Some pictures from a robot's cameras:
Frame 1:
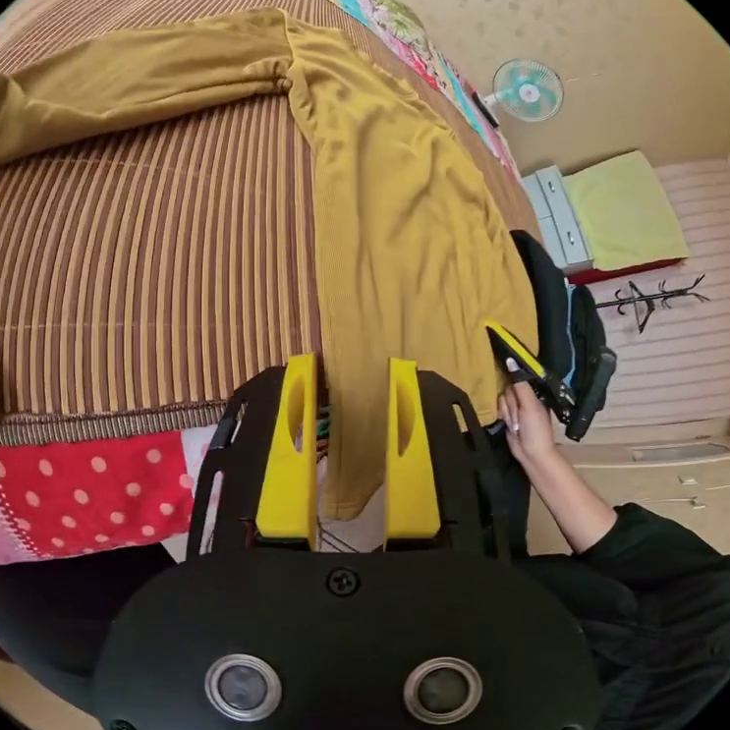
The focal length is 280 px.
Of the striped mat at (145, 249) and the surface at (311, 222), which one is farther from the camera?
The surface at (311, 222)
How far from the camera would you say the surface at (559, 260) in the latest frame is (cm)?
260.7 cm
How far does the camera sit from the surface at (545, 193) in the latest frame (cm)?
256.4 cm
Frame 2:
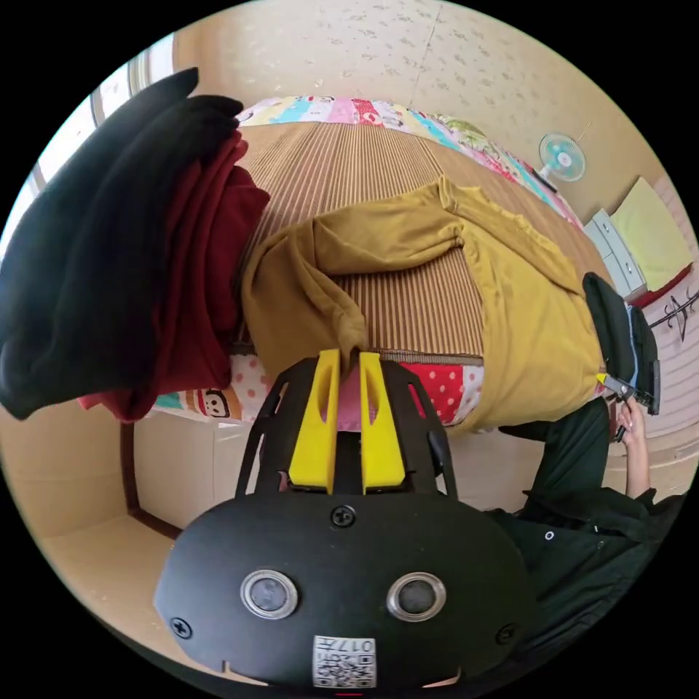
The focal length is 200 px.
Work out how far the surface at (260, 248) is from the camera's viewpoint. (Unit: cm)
30.6 cm
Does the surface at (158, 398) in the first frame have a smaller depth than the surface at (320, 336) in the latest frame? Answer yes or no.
Yes
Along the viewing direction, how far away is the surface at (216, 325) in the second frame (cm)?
25.2 cm
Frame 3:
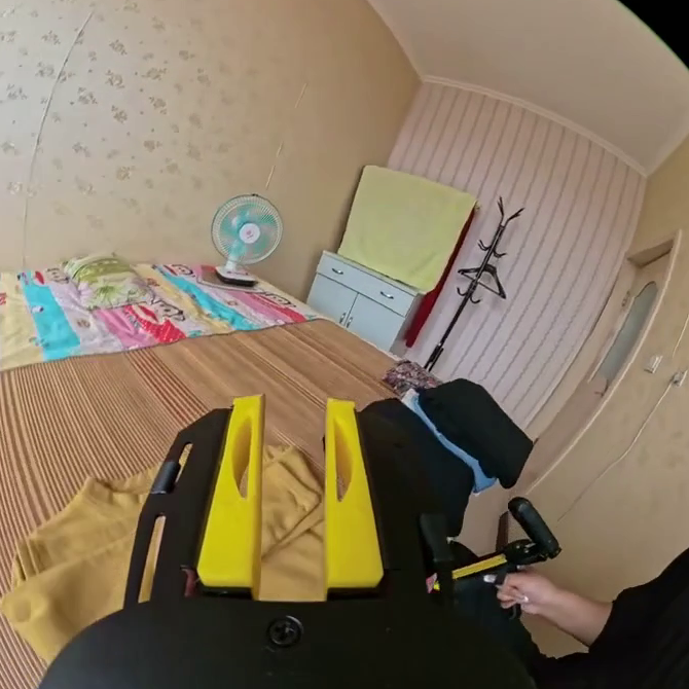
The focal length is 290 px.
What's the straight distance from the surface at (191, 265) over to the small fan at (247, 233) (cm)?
60.9 cm
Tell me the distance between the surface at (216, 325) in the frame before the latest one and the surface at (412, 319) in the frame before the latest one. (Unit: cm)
31.5 cm
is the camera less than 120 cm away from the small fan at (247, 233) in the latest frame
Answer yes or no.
No
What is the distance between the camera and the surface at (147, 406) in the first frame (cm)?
16.9 cm
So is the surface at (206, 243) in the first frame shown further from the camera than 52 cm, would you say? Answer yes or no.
No
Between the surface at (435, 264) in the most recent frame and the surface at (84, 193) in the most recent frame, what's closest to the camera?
The surface at (84, 193) in the most recent frame
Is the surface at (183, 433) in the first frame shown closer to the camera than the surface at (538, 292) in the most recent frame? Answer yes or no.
Yes
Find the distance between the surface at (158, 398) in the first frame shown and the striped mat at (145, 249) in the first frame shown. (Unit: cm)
12.6 cm
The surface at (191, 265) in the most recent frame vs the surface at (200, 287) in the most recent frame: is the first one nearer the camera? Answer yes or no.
No
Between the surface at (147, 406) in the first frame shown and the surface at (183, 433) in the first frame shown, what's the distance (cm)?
3.8 cm
